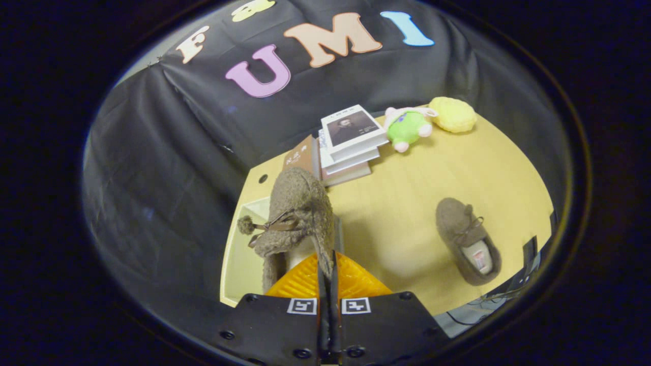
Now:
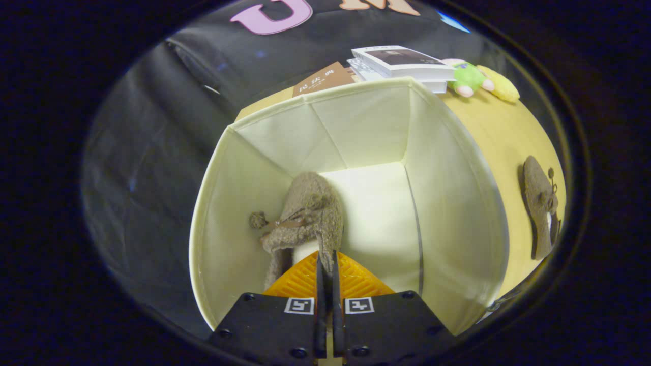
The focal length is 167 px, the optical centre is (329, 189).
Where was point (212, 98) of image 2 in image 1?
[226, 156]
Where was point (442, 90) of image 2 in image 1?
[376, 155]
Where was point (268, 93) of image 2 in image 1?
[270, 154]
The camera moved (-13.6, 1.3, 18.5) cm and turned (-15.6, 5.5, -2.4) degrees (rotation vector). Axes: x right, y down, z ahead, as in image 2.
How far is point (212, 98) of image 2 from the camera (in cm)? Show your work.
Same point in image 1: (226, 156)
Lens distortion: too large to triangulate
Depth ≈ 51.0 cm
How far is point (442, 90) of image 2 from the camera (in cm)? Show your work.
Same point in image 1: (376, 155)
Lens distortion: too large to triangulate
Depth ≈ 22.5 cm
